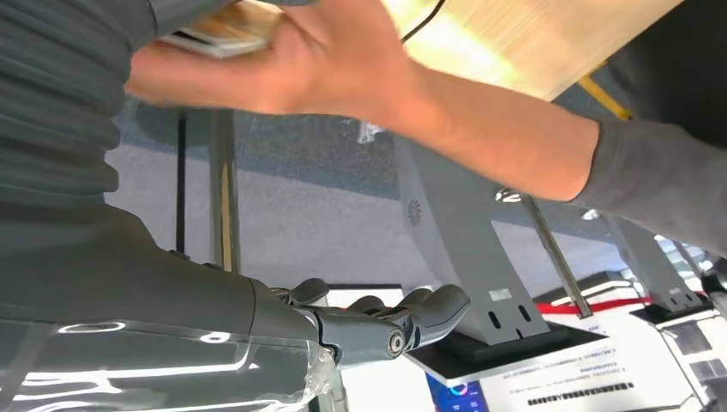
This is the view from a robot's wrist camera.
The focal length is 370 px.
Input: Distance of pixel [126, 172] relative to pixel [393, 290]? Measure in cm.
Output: I get 317.0cm.
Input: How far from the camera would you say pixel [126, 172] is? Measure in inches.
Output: Approximately 60.0in.
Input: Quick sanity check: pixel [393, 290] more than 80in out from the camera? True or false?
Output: true
